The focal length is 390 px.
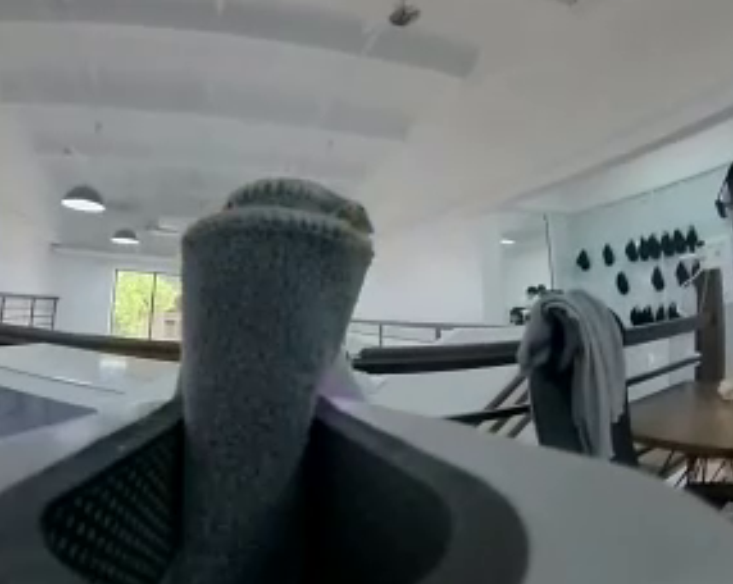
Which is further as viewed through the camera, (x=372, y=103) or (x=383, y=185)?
(x=383, y=185)

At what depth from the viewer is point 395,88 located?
4.17m

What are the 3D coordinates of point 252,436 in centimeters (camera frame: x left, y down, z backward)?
(2.6, 3.6, -9.0)

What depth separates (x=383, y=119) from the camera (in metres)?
4.85

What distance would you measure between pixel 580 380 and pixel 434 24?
3.48 m

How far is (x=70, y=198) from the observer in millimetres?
3222

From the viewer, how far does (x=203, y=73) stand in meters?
3.50

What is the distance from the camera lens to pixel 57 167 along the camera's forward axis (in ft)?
15.00

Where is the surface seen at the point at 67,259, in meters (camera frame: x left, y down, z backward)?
(4.929, -0.349, -5.180)

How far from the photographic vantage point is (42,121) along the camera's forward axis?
3.56 metres

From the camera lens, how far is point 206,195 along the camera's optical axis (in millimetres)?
6407

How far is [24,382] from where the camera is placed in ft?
1.28

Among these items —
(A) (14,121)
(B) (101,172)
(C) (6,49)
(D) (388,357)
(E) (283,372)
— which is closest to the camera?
(E) (283,372)

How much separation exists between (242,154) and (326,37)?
2.70 metres

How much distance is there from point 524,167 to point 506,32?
1.33 metres

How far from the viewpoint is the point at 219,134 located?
4.68m

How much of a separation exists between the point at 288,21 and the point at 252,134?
6.750 ft

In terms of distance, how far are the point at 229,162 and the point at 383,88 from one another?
9.071 ft

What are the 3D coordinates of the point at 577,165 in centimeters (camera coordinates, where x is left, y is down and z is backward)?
(-174.2, -92.7, -300.4)

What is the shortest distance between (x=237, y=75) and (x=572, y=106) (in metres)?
3.34

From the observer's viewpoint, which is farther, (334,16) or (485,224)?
(485,224)

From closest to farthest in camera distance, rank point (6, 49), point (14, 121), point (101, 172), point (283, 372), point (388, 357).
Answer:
1. point (283, 372)
2. point (388, 357)
3. point (6, 49)
4. point (14, 121)
5. point (101, 172)

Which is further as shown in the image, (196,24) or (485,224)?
(485,224)
